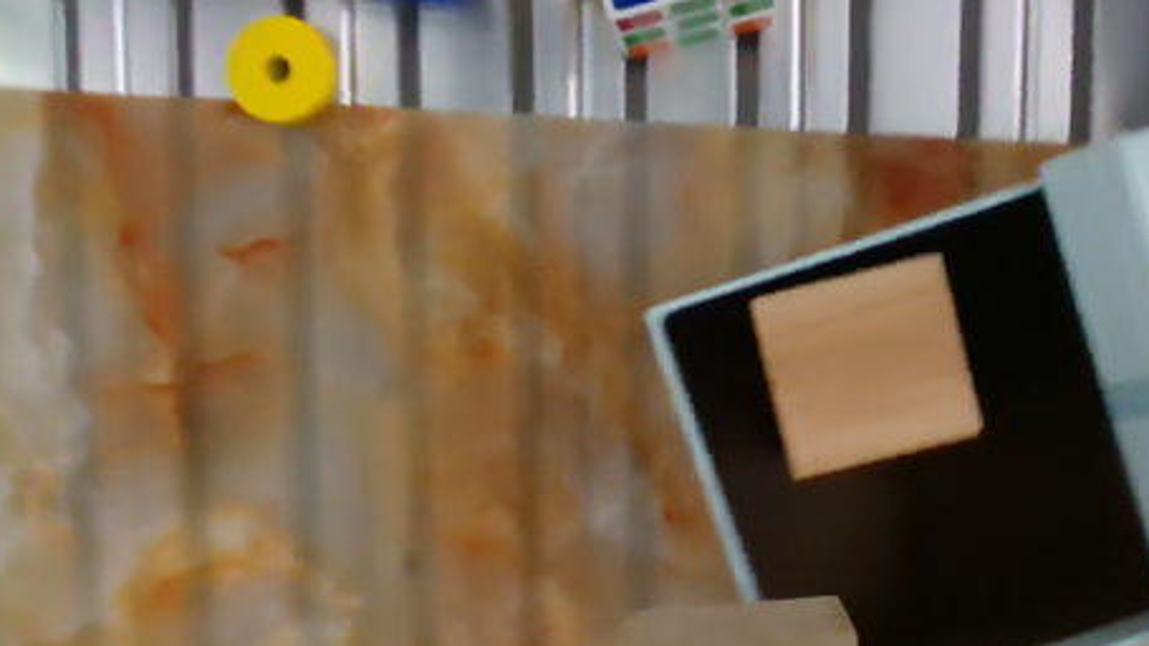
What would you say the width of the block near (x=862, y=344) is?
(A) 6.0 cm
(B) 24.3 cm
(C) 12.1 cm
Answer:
A
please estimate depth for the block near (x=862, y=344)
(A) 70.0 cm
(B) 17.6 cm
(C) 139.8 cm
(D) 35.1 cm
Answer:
D
